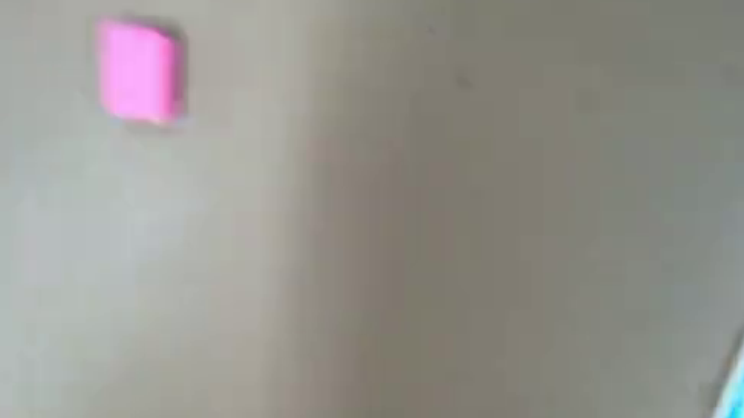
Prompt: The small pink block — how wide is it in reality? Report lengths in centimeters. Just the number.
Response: 2.9

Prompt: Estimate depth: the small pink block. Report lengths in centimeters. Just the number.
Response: 23.0

